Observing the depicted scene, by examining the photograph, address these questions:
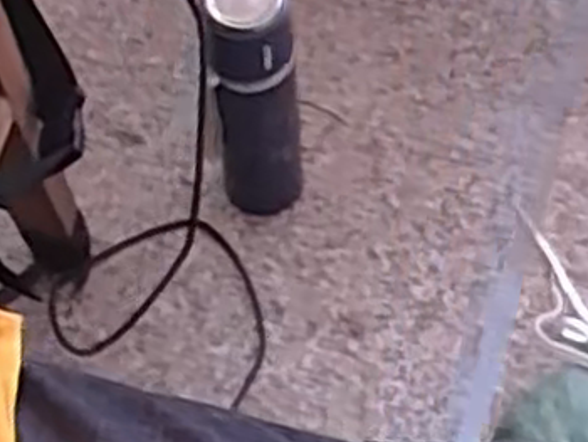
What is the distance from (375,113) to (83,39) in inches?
10.63

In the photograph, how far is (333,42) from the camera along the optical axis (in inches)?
40.82

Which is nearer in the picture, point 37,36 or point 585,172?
point 37,36

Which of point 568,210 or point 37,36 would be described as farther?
point 568,210

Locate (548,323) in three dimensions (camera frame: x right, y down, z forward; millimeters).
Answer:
(195, 78, 889)

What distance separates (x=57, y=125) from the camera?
78.2 cm

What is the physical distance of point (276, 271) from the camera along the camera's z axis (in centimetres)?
93.6

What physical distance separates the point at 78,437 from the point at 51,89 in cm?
40.0

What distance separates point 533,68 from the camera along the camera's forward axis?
101.8 cm

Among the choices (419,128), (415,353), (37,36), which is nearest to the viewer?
(37,36)

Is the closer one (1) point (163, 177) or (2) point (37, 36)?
(2) point (37, 36)

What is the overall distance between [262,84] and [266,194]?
0.16 metres

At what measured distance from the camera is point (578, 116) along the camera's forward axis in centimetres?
99.5

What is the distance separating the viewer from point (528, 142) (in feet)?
3.21

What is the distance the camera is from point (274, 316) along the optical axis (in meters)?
0.92

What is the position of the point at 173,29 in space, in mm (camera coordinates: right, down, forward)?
(-107, -171, 1046)

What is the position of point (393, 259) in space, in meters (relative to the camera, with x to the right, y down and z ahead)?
(0.080, 0.031, 0.936)

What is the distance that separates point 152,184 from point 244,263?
11.0 centimetres

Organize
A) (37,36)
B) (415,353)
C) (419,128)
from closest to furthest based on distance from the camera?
1. (37,36)
2. (415,353)
3. (419,128)

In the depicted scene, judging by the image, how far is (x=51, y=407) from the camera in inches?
16.97

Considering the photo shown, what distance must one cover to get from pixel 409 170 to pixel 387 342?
6.09 inches

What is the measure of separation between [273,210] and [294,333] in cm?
10.5

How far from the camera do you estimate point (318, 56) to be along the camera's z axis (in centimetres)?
103.0
